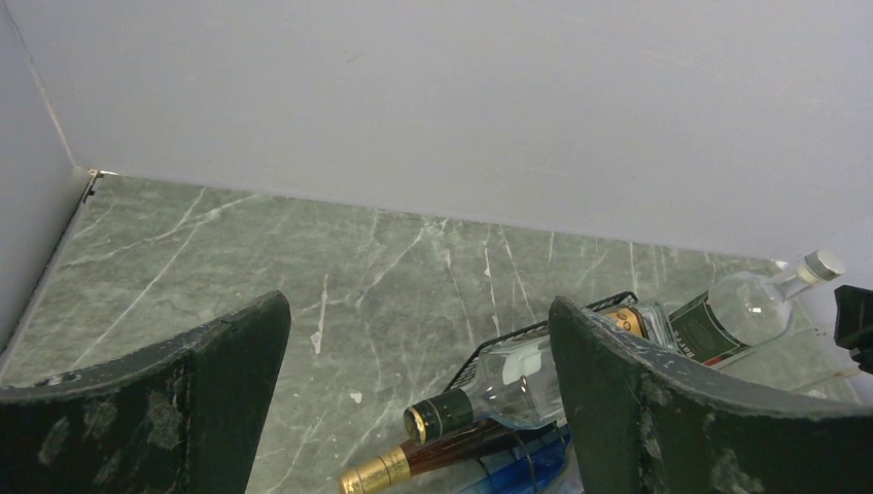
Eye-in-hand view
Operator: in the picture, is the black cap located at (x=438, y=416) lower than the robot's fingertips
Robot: Yes.
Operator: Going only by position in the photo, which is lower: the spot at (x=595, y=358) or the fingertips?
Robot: The spot at (x=595, y=358).
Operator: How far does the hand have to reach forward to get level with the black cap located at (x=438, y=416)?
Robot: 1.2 in.
